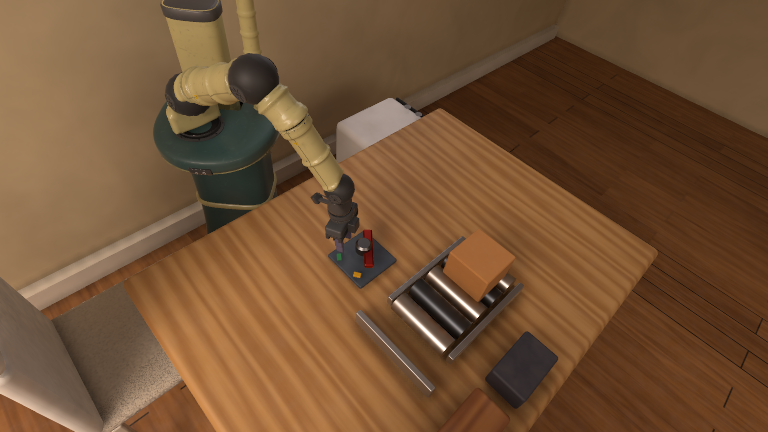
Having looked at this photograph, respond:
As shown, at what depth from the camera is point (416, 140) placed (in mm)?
1633

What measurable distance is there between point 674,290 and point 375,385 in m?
1.994

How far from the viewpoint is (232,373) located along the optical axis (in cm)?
100.3

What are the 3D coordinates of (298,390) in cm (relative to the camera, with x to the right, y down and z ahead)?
(-20.5, 41.8, 99.3)

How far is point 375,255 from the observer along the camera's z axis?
1.247 m

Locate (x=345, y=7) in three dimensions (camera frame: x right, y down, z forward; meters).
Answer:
(-0.193, -1.045, 2.076)

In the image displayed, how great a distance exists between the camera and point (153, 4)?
4.811 feet

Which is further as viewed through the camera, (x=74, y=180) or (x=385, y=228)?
(x=74, y=180)

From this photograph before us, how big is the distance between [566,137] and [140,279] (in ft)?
9.312

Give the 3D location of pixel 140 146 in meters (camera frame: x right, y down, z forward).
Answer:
(-1.033, -0.295, 1.758)

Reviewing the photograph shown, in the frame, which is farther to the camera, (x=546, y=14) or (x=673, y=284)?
(x=546, y=14)

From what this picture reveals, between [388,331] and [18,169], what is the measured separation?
1453mm

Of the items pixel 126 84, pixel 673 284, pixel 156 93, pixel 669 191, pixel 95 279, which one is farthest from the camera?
pixel 669 191

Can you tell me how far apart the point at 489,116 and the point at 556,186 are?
66.14 inches

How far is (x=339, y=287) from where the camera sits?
1182 mm

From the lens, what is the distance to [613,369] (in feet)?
6.266

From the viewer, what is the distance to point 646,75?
365.3 cm

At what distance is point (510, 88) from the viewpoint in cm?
336.5

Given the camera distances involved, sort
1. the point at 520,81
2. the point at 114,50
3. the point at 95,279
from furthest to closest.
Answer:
the point at 520,81 → the point at 95,279 → the point at 114,50

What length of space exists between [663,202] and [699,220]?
22.2 centimetres

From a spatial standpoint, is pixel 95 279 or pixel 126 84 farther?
pixel 95 279

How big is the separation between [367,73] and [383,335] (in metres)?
1.860

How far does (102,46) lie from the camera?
4.707 ft
